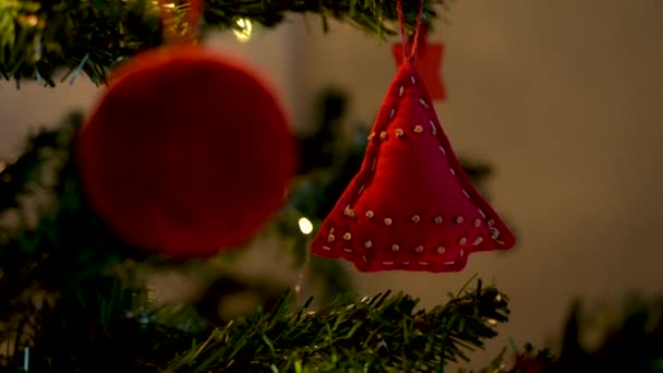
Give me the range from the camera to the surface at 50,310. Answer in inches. Around 20.9 in.
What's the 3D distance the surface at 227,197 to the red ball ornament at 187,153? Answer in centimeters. Straight line: 2.1 cm.
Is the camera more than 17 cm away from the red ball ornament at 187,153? yes
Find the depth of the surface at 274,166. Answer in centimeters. Close to 37.5 cm.
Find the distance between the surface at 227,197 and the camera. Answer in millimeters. It's about 370 mm away.
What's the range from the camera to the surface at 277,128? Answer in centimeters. It's roughly 37.6 cm from the lens.
